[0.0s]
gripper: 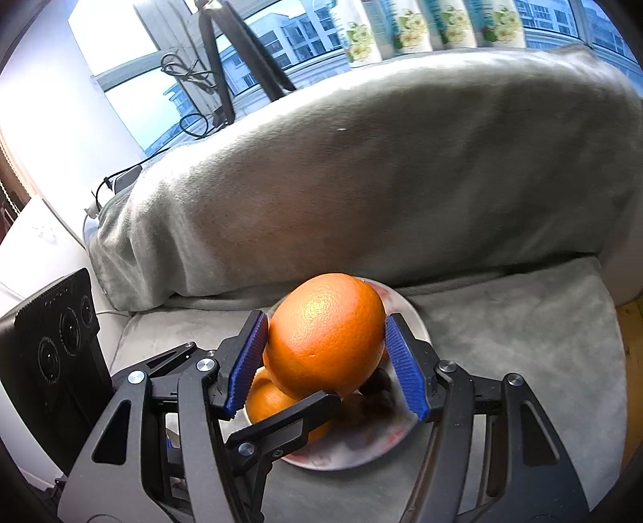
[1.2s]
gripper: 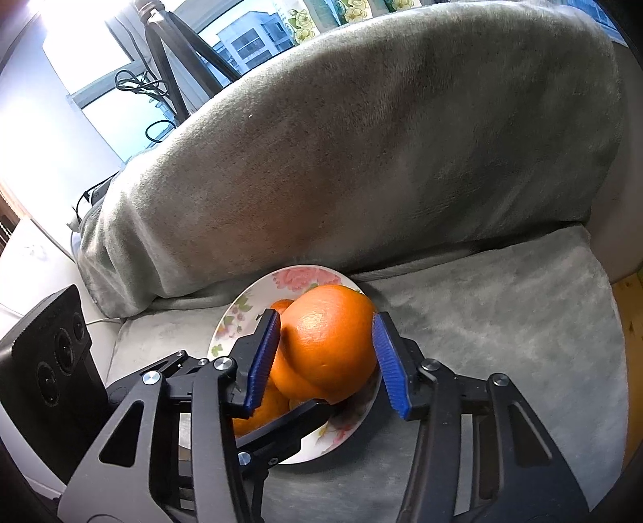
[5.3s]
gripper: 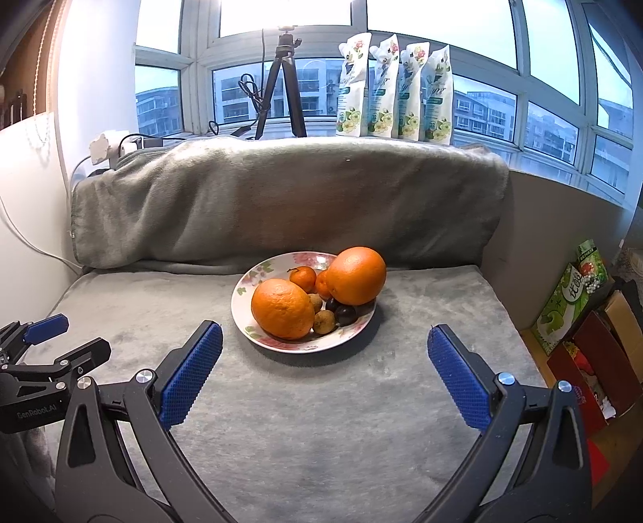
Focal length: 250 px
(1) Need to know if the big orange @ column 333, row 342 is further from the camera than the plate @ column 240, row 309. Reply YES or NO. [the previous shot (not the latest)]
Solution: NO
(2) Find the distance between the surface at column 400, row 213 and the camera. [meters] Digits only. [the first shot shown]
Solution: 0.170
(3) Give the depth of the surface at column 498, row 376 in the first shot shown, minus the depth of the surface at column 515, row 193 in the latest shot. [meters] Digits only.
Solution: -0.177
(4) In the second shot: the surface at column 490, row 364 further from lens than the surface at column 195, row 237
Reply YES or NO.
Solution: NO
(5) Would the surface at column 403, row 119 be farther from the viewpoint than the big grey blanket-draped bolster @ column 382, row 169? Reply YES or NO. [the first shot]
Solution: NO
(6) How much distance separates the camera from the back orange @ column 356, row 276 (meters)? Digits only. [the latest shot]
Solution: 0.255
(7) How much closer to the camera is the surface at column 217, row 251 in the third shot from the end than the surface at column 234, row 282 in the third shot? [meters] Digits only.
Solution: 0.138
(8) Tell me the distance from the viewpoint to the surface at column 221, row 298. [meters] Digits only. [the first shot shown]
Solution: 0.333
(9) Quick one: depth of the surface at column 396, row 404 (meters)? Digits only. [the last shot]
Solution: 0.198
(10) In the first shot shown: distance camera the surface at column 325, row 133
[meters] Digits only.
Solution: 0.136
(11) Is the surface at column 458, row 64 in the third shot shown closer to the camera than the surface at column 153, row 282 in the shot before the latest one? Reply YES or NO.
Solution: NO
